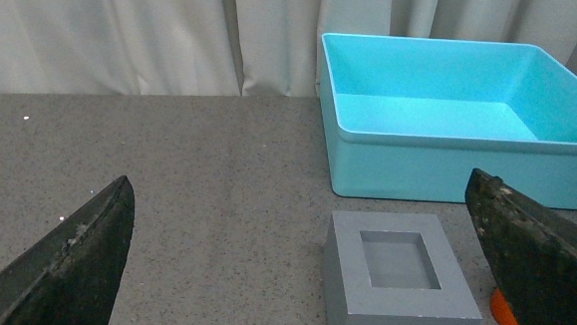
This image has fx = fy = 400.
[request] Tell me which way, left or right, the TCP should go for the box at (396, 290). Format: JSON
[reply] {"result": "right"}
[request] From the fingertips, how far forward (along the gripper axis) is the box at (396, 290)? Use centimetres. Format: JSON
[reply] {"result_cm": 9.9}
